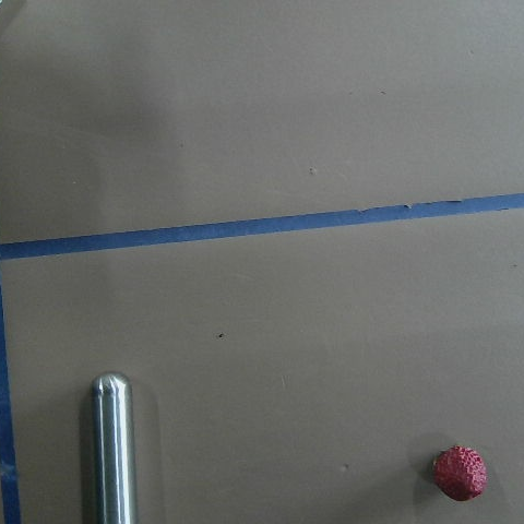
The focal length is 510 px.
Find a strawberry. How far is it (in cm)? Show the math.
Location: (459, 468)
Endpoints: (438, 484), (483, 462)
Apparent span = √((483 - 438)² + (484 - 462)²) = 50 px
True span ≈ 3.0 cm
Depth = focal length · true span / apparent span = 510 · 3.0 / 50 = 30.6 cm
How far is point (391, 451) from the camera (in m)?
0.324
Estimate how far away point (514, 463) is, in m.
0.329
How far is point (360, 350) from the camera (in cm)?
32.6
